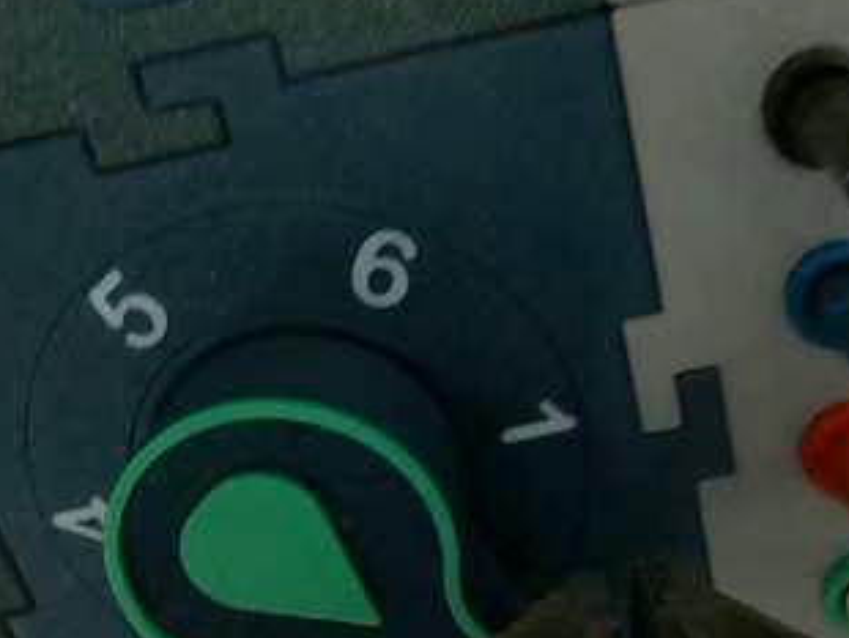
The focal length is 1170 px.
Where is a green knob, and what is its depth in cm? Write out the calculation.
Location: (277, 554)
Opposite edges: (182, 534), (345, 553)
Size in the image = sqrt((345 - 182)^2 + (553 - 534)^2) = 164 px
Actual size: about 1.9 cm
Depth = focal length * actual size / size in the image = 1170 * 1.9 / 164 = 13.6 cm
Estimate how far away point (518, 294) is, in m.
0.145
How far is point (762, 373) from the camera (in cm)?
15.0
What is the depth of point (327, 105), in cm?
13.4
